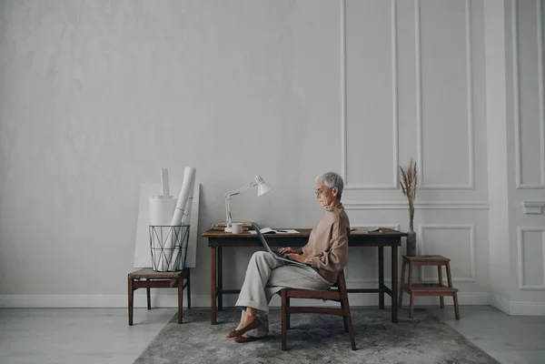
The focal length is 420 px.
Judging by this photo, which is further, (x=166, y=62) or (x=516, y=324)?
(x=166, y=62)

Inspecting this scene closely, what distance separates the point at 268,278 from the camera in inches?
127

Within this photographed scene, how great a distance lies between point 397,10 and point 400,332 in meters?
3.31

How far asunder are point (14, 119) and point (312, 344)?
12.7ft

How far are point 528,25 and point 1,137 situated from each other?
5.61 m

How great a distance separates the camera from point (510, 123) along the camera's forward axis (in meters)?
4.16

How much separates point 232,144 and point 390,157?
5.61 ft

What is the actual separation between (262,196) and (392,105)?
1.71 meters

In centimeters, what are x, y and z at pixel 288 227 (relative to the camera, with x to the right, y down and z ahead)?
(17, 48, 444)

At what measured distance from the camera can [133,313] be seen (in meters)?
4.20

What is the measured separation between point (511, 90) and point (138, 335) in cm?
423

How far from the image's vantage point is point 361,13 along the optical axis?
452 cm

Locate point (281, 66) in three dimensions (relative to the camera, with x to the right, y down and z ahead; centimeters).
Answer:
(9, -124, 450)

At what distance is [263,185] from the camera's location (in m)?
3.86

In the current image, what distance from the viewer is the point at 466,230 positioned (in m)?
4.46

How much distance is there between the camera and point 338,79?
4504 millimetres

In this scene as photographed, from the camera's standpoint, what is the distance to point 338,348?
3.16 metres

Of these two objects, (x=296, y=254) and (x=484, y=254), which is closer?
(x=296, y=254)

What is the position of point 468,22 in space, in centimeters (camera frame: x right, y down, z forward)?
(213, -173, 452)

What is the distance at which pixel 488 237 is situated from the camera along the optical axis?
4.46 metres

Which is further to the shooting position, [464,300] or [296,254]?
[464,300]
